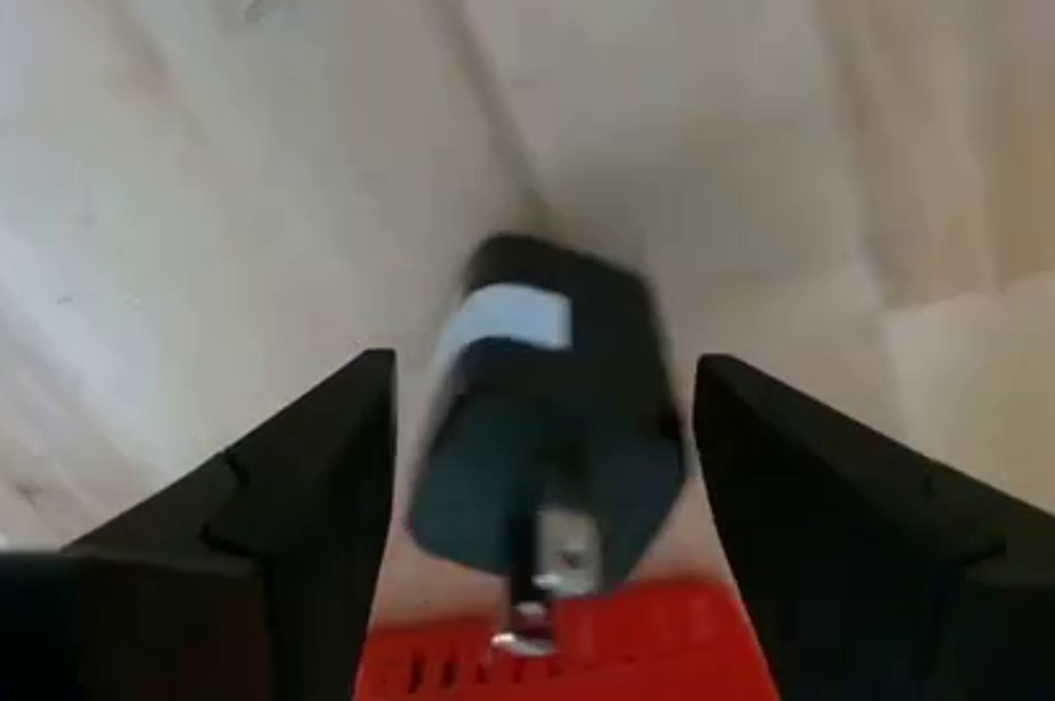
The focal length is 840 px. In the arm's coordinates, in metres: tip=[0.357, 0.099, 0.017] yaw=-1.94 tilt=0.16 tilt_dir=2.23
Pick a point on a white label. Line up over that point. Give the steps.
White label: pixel (527, 315)
Spot straight below the gripper: (552, 386)
Gap right in the picture: about -0.003 m
Gap up in the picture: about 0.008 m
Picture right, in the arm's axes = (cos(yaw), sin(yaw)) = (cos(-1.94), sin(-1.94)) = (-0.361, -0.933)
Picture up, in the arm's axes = (-sin(yaw), cos(yaw)) = (0.933, -0.361)
Move = gap right * picture right + gap up * picture up = -0.003 * (-0.361, -0.933) + 0.008 * (0.933, -0.361) = (0.009, 0.000) m
New position = tip + move = (0.357, 0.099) + (0.009, 0.000) = (0.366, 0.099) m
Distance to move = sqrt(0.009^2 + 0.000^2) = 0.009 m
Lined up already (within 0.02 m)? 0.009 < 0.02, so yes
